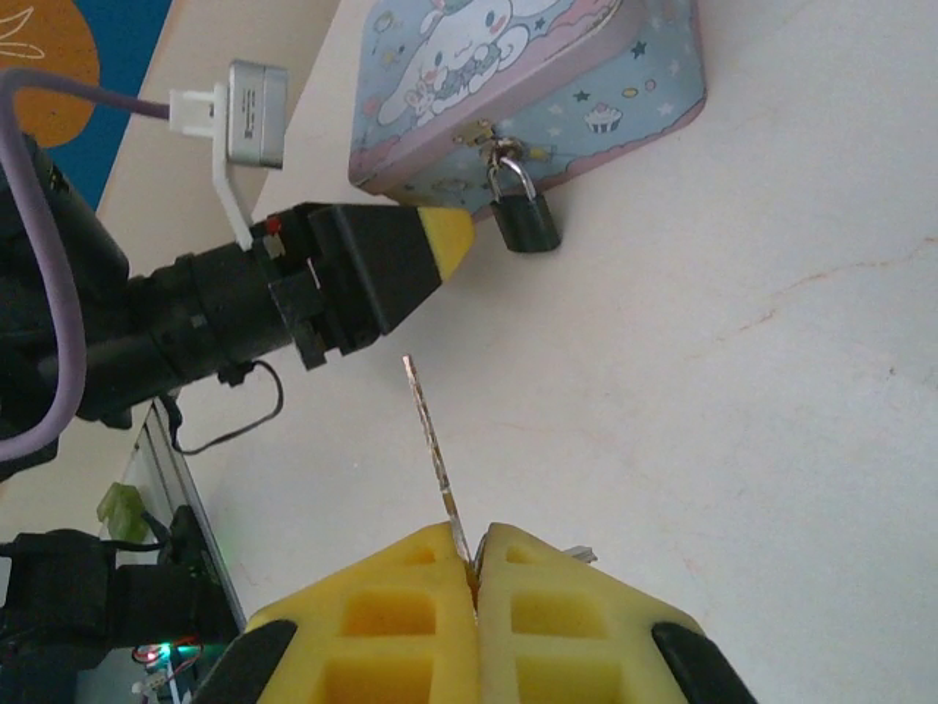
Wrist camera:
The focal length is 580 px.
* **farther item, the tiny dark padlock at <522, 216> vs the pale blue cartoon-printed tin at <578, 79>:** tiny dark padlock
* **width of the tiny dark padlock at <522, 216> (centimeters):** 2.5
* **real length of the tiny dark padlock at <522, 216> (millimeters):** 50
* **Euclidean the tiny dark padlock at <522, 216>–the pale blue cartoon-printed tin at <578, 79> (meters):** 0.070
